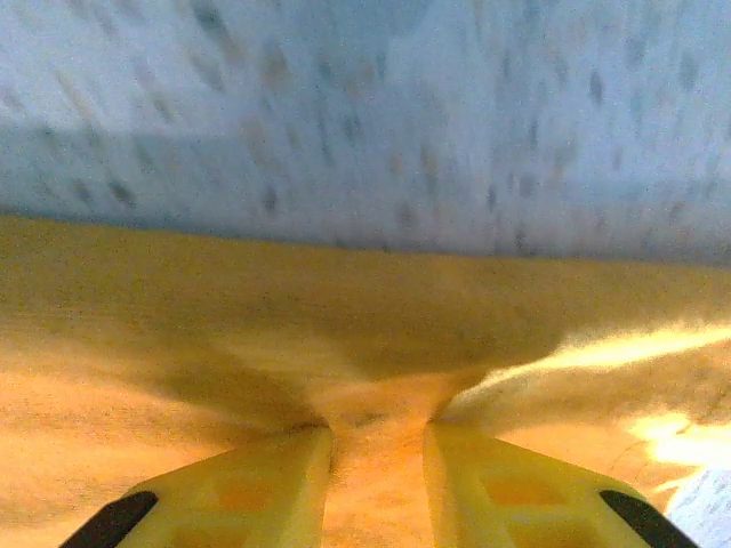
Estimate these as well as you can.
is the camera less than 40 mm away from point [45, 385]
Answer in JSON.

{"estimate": false}

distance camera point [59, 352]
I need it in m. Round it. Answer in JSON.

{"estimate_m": 0.06}

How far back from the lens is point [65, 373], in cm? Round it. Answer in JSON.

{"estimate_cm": 7}

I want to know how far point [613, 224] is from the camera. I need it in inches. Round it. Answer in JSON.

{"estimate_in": 3}

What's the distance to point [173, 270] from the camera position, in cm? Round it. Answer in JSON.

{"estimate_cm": 6}

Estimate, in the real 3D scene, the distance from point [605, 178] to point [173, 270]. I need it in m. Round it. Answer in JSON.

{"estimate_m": 0.06}

